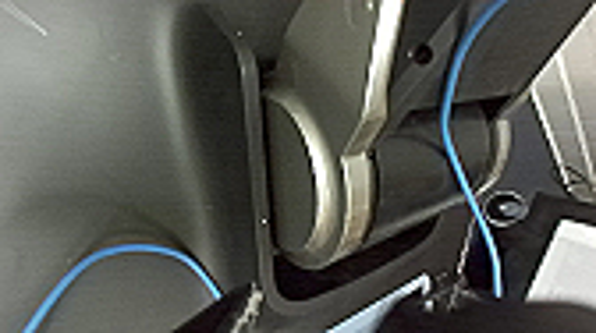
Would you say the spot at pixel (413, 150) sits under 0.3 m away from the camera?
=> yes
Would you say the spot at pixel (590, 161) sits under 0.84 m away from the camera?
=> no
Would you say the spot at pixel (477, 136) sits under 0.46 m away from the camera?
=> yes
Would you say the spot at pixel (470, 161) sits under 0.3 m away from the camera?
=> yes
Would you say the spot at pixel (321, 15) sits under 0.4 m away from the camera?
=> yes
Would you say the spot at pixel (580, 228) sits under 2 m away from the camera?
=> yes
